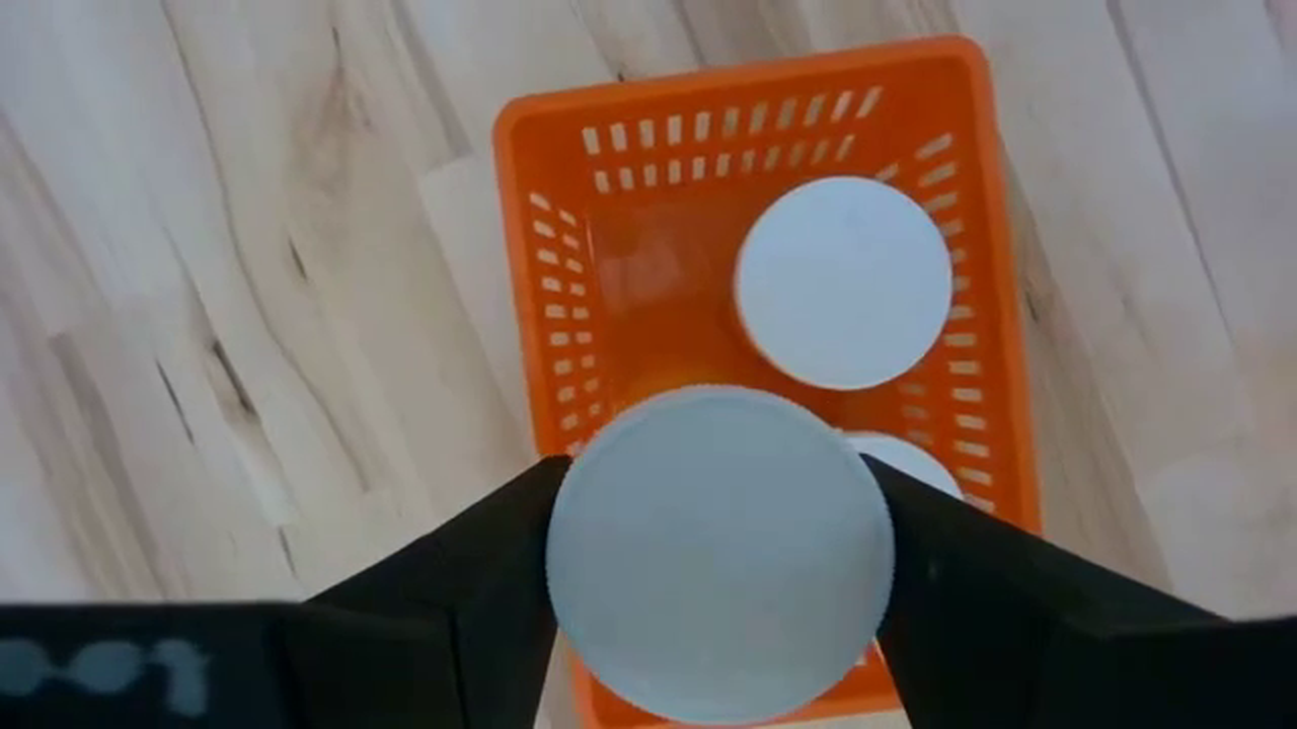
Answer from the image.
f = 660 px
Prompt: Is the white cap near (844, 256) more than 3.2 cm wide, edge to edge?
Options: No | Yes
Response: Yes

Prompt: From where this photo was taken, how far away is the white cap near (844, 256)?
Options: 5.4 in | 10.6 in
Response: 5.4 in

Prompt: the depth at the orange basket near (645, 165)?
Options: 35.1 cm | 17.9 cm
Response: 17.9 cm

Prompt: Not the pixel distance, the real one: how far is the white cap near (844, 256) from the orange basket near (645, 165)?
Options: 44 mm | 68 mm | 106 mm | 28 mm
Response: 68 mm

